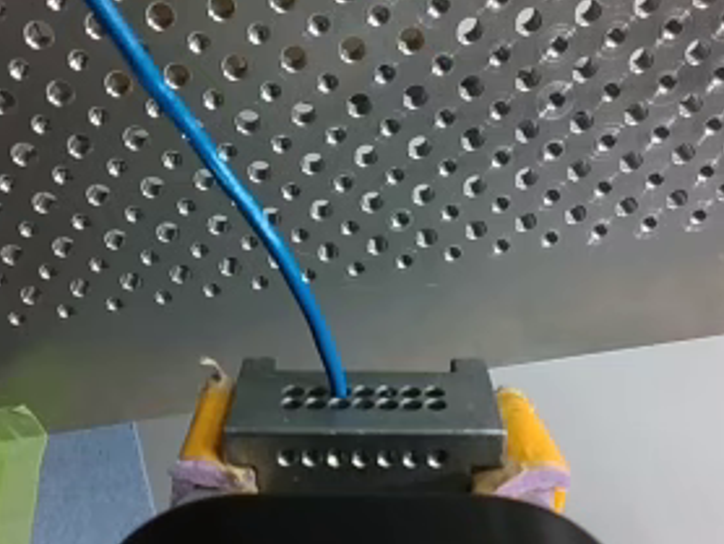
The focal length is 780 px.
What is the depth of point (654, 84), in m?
0.284
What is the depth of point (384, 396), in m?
0.110
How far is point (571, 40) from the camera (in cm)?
27.1
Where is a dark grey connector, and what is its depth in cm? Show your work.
Position in the image: (355, 412)
Endpoints: (225, 424), (503, 428)
Size in pixels = sqrt((503 - 225)**2 + (428 - 424)**2) = 278 px
Physical size ~ 3.7 cm
Distance from the camera = focal length * physical size / size in pixels = 780 * 3.7 / 278 = 10.4 cm
